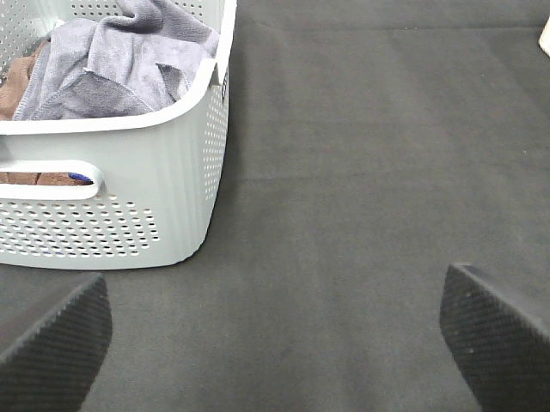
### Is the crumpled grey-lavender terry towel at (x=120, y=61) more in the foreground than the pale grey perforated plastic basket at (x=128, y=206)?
no

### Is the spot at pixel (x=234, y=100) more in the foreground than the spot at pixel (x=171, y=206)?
no

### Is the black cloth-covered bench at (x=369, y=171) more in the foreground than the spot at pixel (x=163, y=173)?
no

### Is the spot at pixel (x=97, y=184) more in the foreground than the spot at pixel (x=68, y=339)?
no

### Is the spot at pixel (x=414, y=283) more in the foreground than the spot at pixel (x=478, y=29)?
yes

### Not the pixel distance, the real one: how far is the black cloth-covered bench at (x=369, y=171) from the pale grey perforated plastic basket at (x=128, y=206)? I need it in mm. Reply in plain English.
The black cloth-covered bench at (x=369, y=171) and the pale grey perforated plastic basket at (x=128, y=206) are 284 mm apart.

